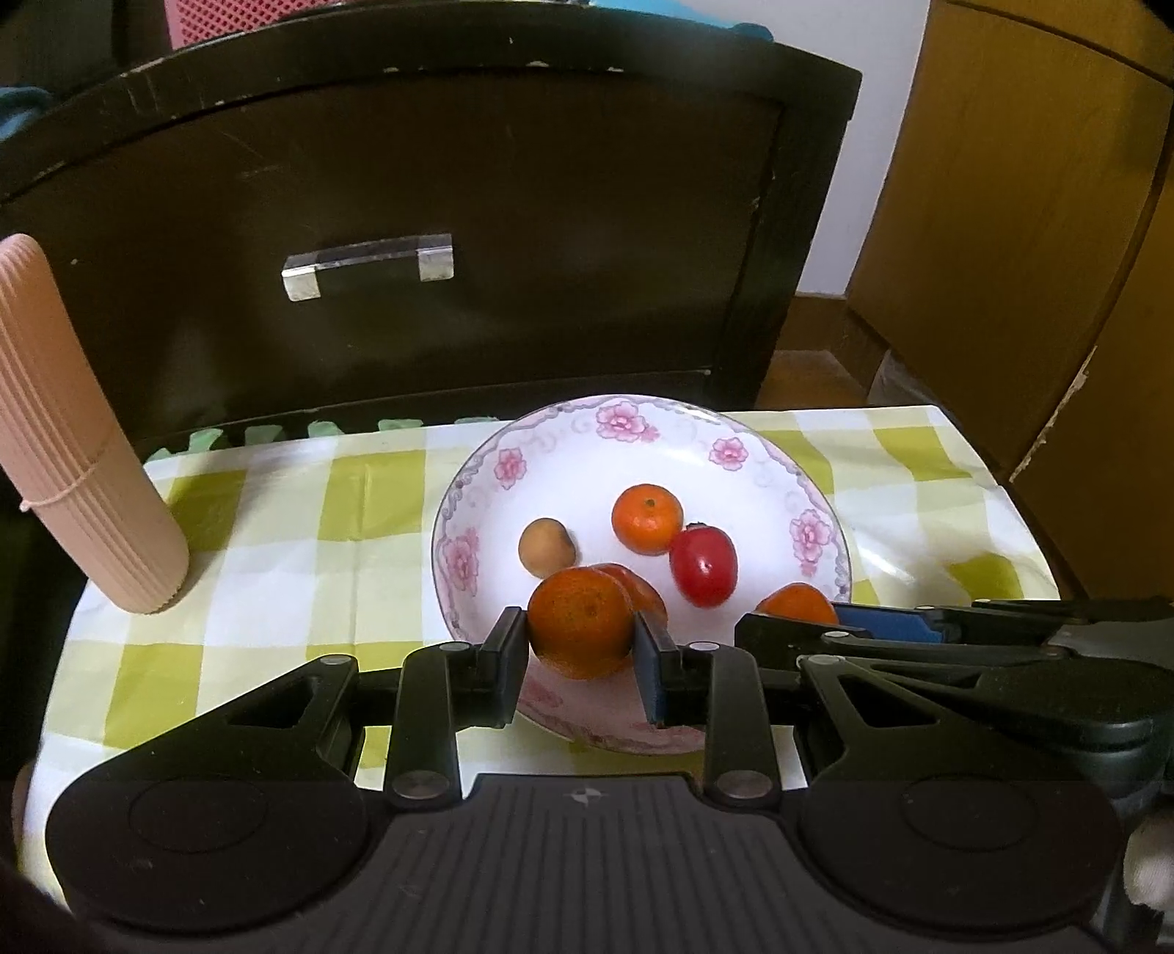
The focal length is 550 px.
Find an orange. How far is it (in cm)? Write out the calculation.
Pixel: (646, 514)
Opposite edges: (627, 547), (665, 489)
Size in pixels = √((665 − 627)² + (547 − 489)²) = 69 px
Physical size ≈ 3.1 cm
Distance from the camera = focal length × physical size / size in pixels = 550 × 3.1 / 69 = 24.7 cm
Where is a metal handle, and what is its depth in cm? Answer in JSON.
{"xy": [417, 256], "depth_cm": 24.7}
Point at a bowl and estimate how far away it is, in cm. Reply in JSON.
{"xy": [564, 461], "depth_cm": 27.8}
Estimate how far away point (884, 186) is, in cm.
67.9
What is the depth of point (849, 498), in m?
0.287
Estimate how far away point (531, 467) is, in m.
0.270
